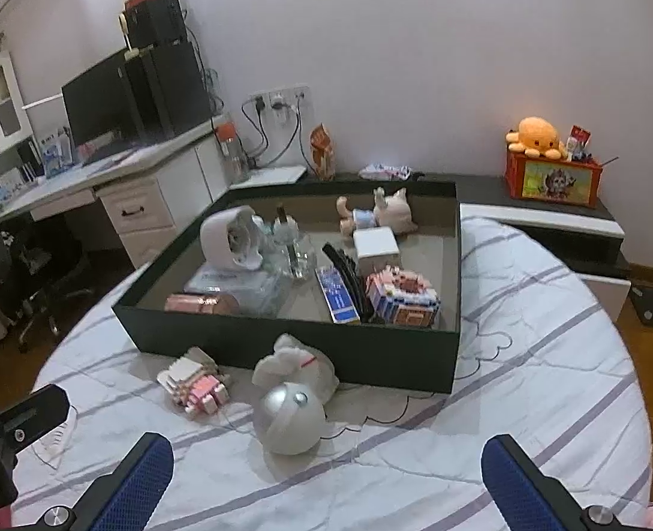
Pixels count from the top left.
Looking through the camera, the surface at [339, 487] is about 18.1 cm away.
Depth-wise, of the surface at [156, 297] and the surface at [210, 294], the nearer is the surface at [210, 294].
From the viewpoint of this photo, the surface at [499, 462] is 8.5 cm away.
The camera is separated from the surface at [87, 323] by 36.1 cm.
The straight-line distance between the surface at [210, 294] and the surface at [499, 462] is 25.0 cm.
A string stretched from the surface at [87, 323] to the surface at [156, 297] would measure 11.8 cm.
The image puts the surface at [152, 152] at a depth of 111.3 cm.
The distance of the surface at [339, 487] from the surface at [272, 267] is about 19.7 cm.
